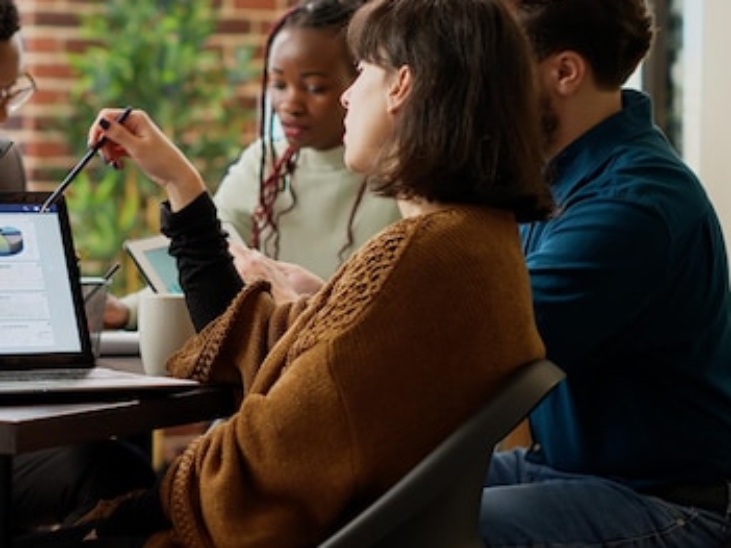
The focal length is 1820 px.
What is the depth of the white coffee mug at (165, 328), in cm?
241.2
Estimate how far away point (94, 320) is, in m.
2.467
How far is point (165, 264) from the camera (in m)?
2.627
